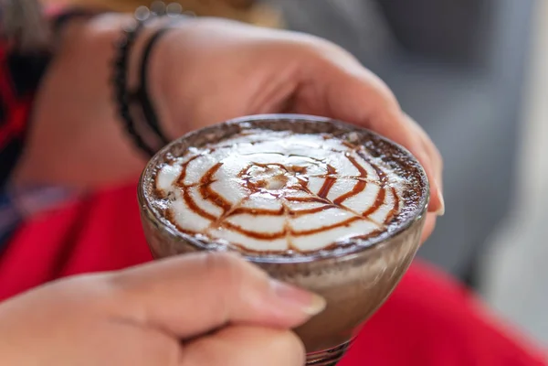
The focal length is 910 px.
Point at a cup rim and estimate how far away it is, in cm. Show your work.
Location: (278, 259)
Opposite edges: (138, 188), (428, 201)
Span in the image = √((428 - 138)² + (201 - 188)²) = 290 px
Real span ≈ 8.6 cm
Depth = focal length × real span / span in the image = 910 × 8.6 / 290 = 27.0 cm
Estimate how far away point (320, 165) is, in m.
0.306
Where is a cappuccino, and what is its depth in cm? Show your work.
Location: (295, 210)
Opposite edges: (147, 166), (416, 252)
Span in the image = √((416 - 147)² + (252 - 166)²) = 282 px
Real span ≈ 8.7 cm
Depth = focal length × real span / span in the image = 910 × 8.7 / 282 = 28.1 cm
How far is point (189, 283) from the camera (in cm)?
25.1
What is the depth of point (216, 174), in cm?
29.9
